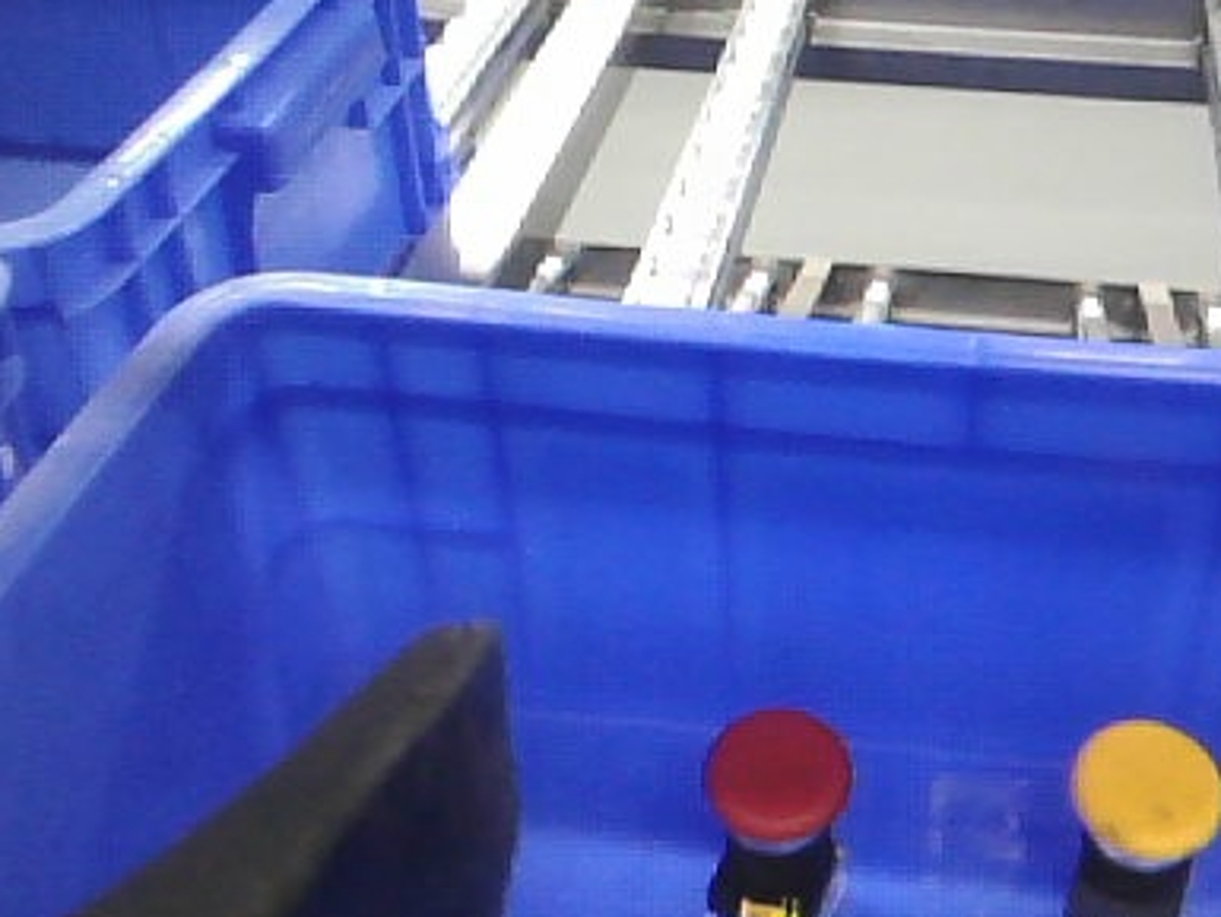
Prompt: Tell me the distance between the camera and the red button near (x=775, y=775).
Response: 40.5 centimeters

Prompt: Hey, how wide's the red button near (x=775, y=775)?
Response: 3.8 centimeters

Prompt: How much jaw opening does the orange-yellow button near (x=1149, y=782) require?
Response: 3.9 centimeters

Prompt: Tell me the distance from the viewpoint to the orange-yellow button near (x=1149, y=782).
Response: 40.1 centimeters

